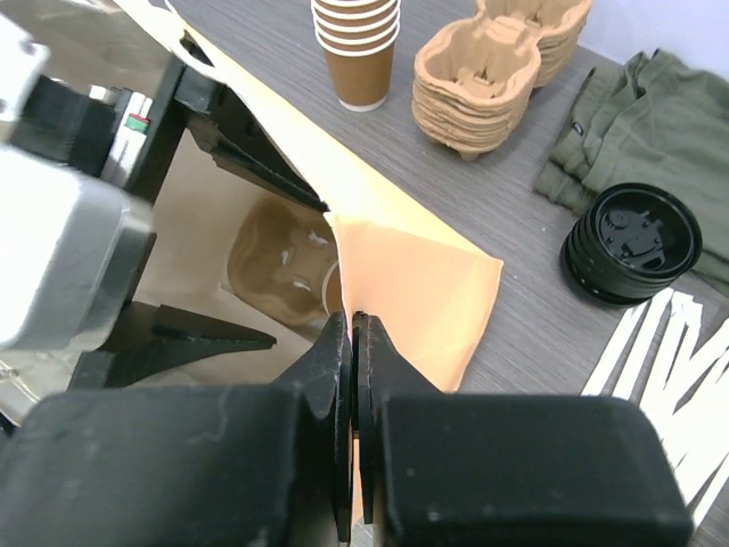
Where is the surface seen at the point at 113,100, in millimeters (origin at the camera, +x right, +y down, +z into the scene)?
(-89, -60, 155)

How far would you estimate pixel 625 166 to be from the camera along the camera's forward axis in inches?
16.62

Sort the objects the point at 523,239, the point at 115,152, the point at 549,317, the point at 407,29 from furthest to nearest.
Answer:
the point at 407,29 > the point at 523,239 > the point at 549,317 > the point at 115,152

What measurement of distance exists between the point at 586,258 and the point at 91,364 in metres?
0.356

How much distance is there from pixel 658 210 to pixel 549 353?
0.155 metres

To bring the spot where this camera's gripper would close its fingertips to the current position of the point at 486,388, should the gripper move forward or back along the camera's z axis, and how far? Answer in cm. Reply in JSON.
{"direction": "forward", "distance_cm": 23.4}

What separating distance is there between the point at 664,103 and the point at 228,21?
0.563 meters

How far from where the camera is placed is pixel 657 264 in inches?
14.38

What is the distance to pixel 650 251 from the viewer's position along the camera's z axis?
0.371 meters

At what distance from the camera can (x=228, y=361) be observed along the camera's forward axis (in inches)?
14.83

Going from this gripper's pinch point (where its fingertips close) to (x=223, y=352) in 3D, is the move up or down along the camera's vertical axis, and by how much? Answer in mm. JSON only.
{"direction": "down", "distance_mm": 22}

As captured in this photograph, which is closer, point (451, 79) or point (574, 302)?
point (574, 302)

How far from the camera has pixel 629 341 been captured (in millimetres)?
393

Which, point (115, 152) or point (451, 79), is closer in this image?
point (115, 152)

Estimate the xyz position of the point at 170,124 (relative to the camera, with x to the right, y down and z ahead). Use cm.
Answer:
(-7.3, -5.5, 16.4)

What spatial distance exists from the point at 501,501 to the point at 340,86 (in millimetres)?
527

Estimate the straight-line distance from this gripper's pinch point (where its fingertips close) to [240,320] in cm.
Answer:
25.5

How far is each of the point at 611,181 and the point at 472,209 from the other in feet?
0.426

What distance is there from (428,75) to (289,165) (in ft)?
0.801

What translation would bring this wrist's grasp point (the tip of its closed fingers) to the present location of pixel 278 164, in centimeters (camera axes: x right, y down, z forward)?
(-4.0, -7.1, 7.0)

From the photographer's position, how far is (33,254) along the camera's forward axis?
9.2 centimetres

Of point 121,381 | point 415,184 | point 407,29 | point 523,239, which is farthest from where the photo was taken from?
point 407,29

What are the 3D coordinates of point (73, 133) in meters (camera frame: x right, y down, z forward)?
(-0.094, -0.045, 0.141)

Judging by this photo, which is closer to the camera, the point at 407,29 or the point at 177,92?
the point at 177,92

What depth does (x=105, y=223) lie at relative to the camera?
0.337 ft

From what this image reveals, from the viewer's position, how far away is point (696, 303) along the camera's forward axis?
39.6 cm

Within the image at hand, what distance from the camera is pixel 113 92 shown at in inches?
6.13
